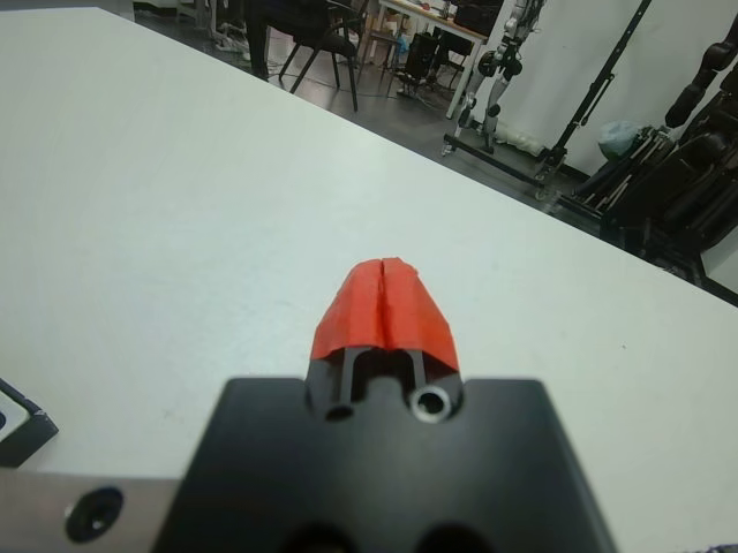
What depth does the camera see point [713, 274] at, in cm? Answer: Measured from the camera, point [713, 274] is 223.4 cm away.
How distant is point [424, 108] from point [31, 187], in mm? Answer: distance from point [31, 187] to point [424, 108] is roughly 3783 mm
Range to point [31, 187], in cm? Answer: Along the camera's viewing axis, point [31, 187] is 26.9 cm out.
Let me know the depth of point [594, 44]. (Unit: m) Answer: The camera sees point [594, 44] at a depth of 2.563 m.
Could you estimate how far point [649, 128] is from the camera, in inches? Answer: The distance from the camera to point [649, 128] is 92.4 in.
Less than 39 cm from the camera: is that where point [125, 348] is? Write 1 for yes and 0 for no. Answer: 1
